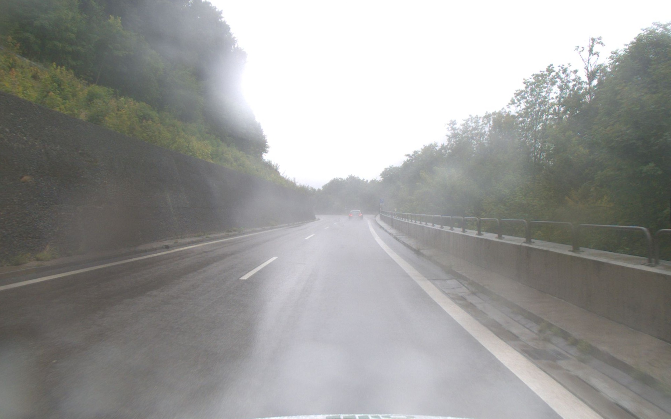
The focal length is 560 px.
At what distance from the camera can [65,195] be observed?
1667cm

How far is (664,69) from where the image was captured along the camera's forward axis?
18.6 metres

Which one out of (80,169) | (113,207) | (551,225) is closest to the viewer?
(80,169)

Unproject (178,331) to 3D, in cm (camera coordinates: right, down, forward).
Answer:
(-205, 150, 710)

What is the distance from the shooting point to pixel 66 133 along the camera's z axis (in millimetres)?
18211

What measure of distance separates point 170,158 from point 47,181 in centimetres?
1340

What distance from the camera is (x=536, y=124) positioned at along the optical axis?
66.0 meters

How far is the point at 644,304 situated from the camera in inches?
249

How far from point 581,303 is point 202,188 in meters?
28.3

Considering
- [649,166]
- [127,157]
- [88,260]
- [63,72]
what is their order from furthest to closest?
[63,72], [127,157], [88,260], [649,166]

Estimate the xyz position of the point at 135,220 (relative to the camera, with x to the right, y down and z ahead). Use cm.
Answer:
(-792, 55, 2180)

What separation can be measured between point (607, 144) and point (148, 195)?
1775 centimetres

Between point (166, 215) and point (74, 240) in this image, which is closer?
point (74, 240)

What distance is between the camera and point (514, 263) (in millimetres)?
11037

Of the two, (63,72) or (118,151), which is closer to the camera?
(118,151)

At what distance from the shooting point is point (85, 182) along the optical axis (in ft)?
60.4

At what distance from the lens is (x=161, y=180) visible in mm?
26767

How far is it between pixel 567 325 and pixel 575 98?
3986 cm

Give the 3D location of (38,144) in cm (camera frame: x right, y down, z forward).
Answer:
(-874, -170, 1634)

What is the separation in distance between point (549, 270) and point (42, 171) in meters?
13.9

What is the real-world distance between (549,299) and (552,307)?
35.1 inches

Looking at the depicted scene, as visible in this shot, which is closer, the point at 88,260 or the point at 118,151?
the point at 88,260

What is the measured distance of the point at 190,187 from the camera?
31.2m
